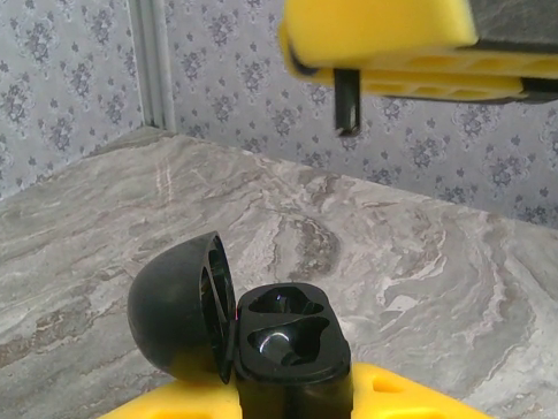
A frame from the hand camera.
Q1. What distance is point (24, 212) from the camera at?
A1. ~55.7 cm

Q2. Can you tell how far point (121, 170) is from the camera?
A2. ~65.5 cm

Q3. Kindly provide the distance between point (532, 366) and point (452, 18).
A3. ~40.5 cm

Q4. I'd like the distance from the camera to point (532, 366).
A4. ~38.9 cm

